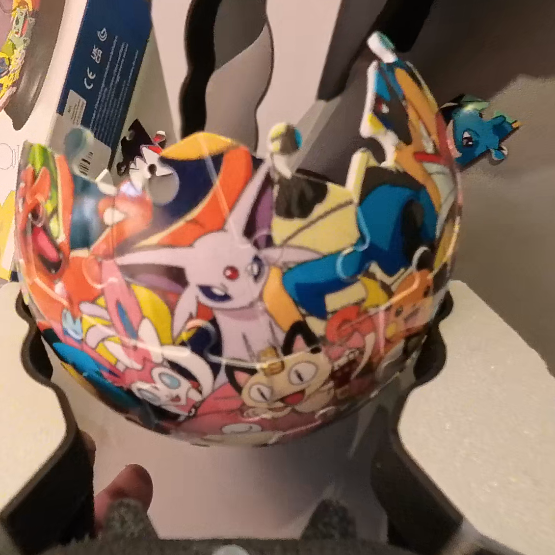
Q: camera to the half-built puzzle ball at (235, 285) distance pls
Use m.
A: 0.067 meters
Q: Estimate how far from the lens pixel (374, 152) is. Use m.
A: 0.072 meters
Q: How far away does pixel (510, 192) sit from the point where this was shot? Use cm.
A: 18.2 centimeters
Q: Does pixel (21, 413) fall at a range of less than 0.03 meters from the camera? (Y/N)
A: N
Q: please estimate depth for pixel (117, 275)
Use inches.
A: 2.7 inches
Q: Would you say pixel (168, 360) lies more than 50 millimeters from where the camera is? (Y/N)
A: Y
